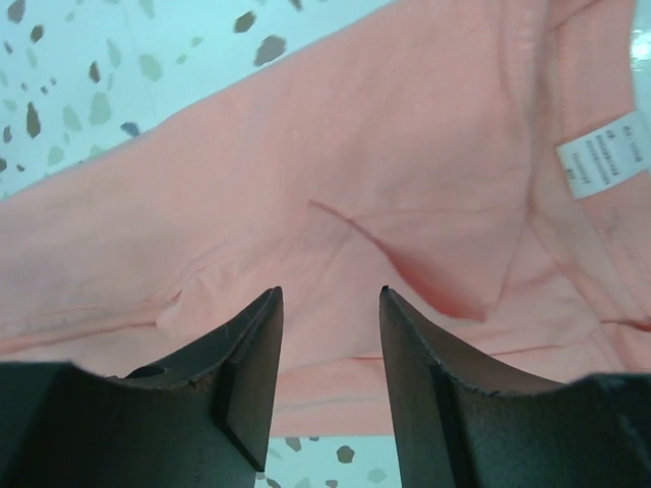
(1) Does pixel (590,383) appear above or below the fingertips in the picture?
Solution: below
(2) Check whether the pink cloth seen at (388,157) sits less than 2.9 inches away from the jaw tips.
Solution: no
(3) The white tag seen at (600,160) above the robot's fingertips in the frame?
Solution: yes
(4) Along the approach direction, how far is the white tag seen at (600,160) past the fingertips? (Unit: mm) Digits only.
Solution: 56
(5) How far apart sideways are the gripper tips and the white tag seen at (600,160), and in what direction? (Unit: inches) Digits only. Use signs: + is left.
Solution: -5
